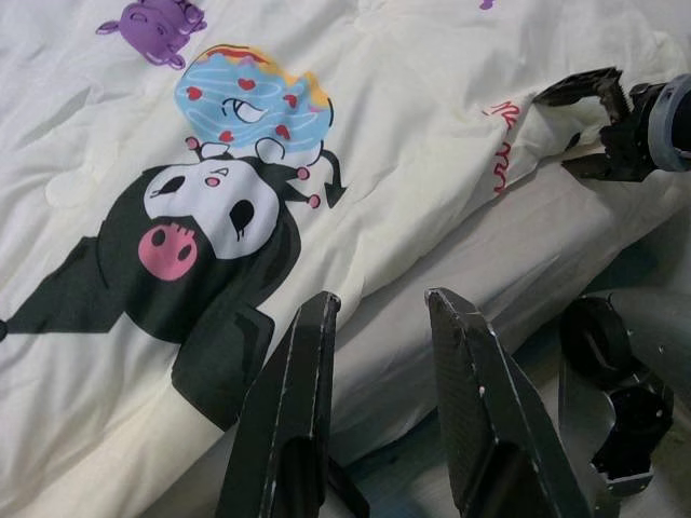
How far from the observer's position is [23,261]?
29.5 centimetres

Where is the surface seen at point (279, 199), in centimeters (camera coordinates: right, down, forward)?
(-5.3, -4.4, 32.3)

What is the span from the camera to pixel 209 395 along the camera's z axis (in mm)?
262

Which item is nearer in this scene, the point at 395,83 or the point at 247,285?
the point at 247,285

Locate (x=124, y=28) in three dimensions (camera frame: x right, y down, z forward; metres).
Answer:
(-0.221, -0.225, 0.425)

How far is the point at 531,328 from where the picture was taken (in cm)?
47.2

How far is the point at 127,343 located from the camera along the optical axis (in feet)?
0.876

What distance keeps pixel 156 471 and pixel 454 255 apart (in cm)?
25.3

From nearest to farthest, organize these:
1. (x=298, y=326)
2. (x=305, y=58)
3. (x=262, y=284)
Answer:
(x=298, y=326), (x=262, y=284), (x=305, y=58)

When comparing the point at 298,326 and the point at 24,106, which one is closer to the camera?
the point at 298,326

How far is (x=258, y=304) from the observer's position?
0.288 m

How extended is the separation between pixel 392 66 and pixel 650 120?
8.19 inches

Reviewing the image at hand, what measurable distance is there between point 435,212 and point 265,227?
0.418ft

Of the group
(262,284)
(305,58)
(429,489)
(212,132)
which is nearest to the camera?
(262,284)

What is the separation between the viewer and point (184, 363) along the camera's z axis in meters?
0.272

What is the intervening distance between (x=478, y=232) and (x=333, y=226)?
126 millimetres

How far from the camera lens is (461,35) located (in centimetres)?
40.7

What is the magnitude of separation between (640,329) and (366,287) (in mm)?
254

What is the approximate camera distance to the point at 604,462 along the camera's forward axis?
45.2 cm

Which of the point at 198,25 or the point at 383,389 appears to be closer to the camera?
the point at 383,389

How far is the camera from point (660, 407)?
403 mm

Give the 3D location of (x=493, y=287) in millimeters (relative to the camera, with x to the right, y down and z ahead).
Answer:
(115, 23, 359)

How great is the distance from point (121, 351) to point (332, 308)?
0.219 m
